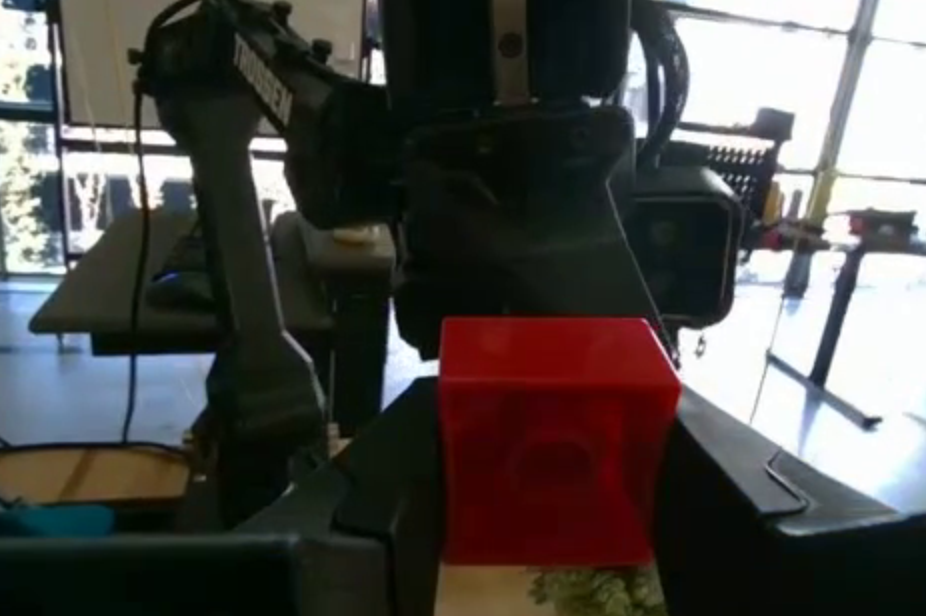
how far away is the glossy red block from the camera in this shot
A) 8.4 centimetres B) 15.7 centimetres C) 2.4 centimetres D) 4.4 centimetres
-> A)
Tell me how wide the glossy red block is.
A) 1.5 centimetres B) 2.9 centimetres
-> B)
